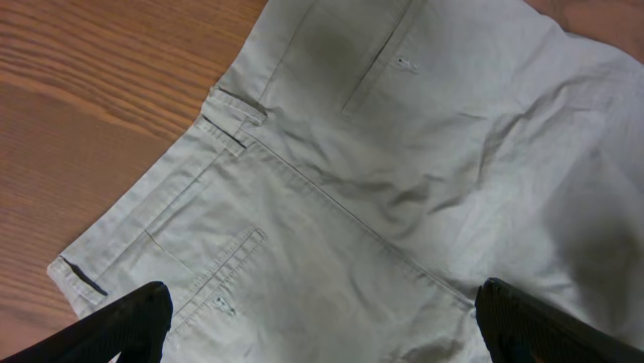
Could you estimate how far the cloth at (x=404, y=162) is from the fingertips of the gripper? In centimeters, please. Answer: The cloth lies roughly 23.7 cm from the fingertips.
